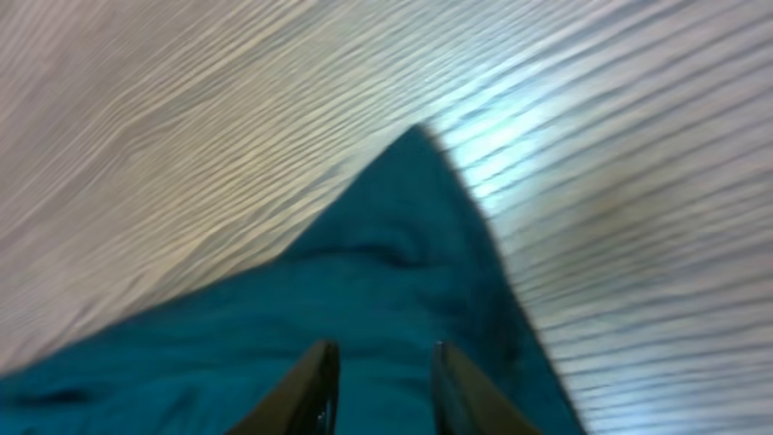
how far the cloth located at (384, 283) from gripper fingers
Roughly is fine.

132 mm

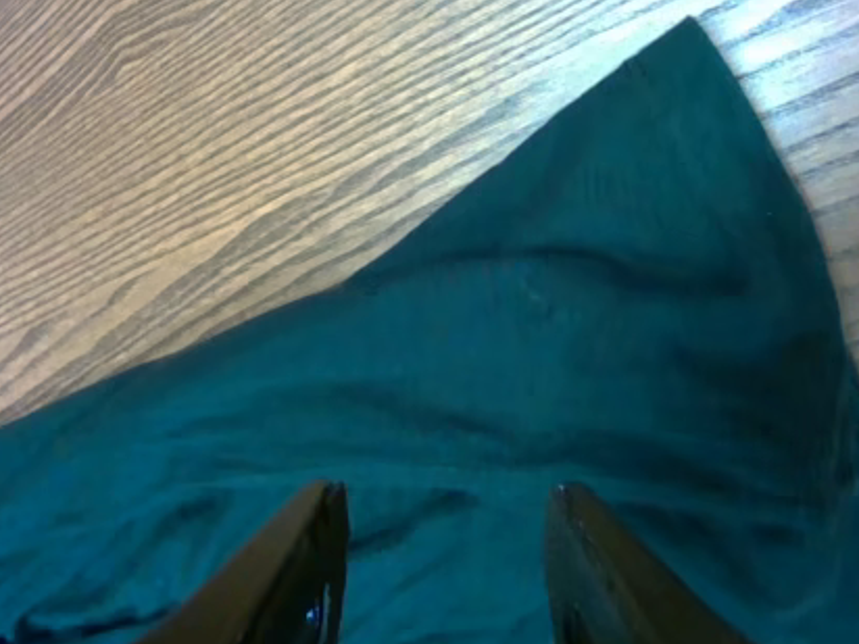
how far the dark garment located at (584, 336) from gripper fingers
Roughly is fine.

118 mm

